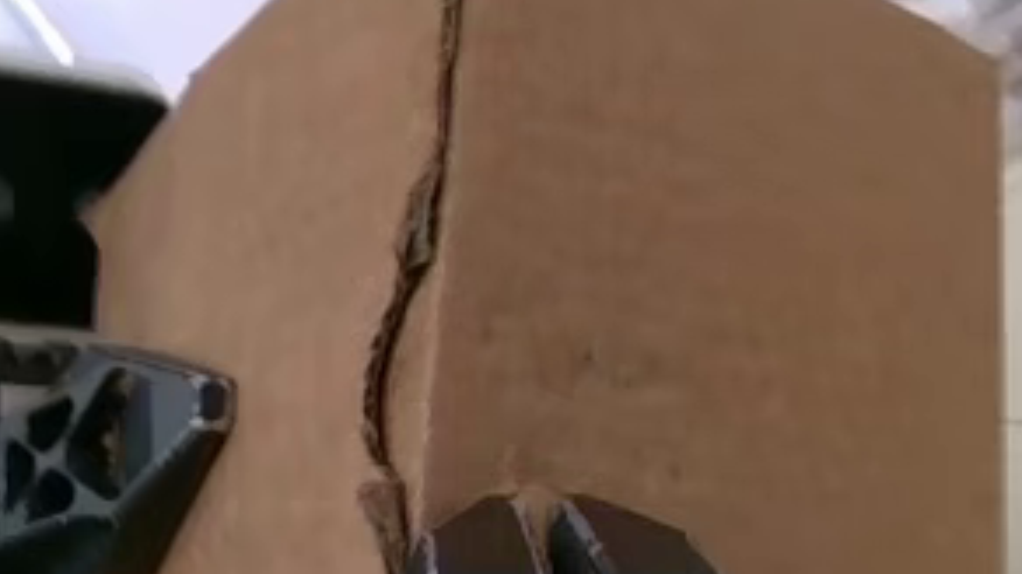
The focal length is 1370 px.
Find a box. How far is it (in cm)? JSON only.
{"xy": [568, 190], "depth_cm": 11.3}
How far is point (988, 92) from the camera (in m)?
0.143
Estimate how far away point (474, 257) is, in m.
0.108
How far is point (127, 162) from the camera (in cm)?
22.2
